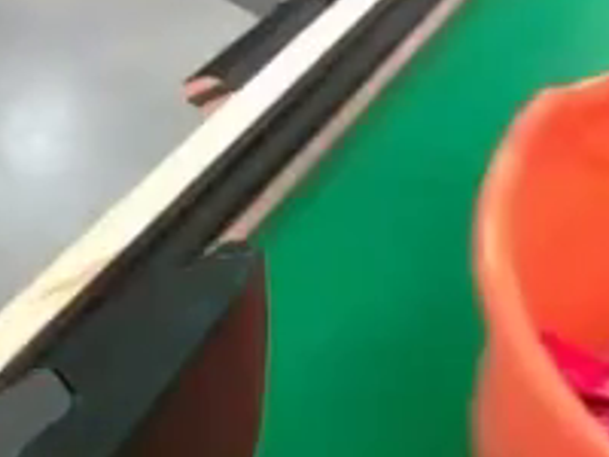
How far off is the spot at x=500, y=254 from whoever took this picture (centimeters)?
Maybe 26.1 centimeters.
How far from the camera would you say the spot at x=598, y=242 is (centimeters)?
About 35.8 centimeters from the camera.
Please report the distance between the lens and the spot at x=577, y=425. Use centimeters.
Estimated at 23.4 centimeters.
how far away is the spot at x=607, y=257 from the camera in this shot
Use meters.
The spot at x=607, y=257 sits about 0.364 meters away.
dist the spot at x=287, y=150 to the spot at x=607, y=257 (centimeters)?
Close to 14.9 centimeters.
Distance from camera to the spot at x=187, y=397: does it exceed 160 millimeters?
no
